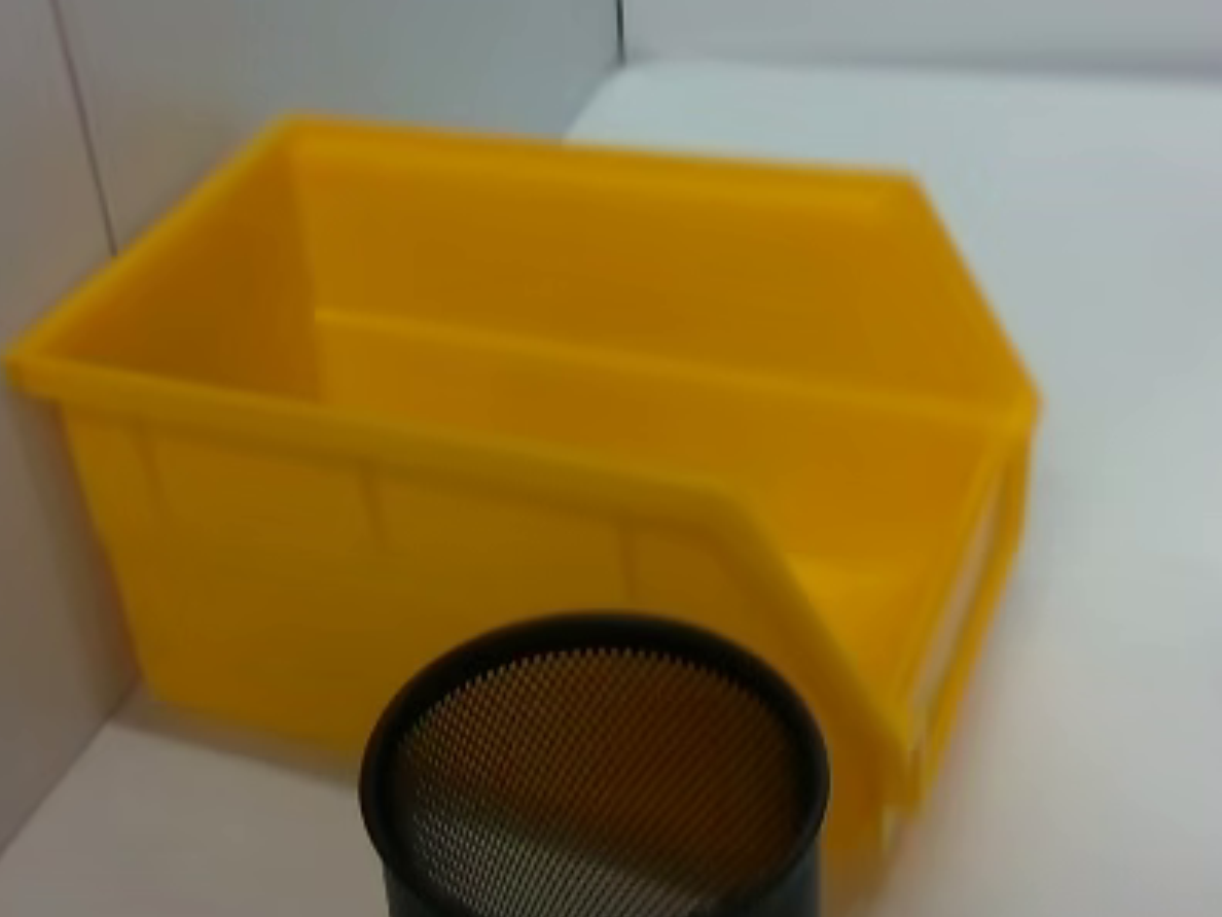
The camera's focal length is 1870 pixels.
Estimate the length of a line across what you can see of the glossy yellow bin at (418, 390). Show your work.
Physical size ≈ 25.7 cm
Edge pixels: (23, 337), (1014, 545)
Size in pixels = √((1014 - 23)² + (545 - 337)²) = 1013 px
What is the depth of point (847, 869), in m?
0.447
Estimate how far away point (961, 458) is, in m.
0.492
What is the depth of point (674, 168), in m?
0.500
